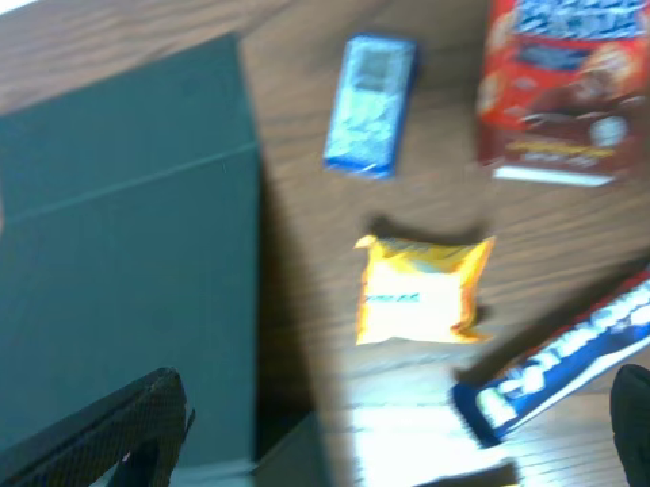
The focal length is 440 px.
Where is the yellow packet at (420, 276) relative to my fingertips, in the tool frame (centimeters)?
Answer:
1.4 to the right, 3.9 down, 12.7 forward
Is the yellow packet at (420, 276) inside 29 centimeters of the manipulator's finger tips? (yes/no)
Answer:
yes
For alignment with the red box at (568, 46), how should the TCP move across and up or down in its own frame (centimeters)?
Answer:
8.2 to the right, 6.9 up
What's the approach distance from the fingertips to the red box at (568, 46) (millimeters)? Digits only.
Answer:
154
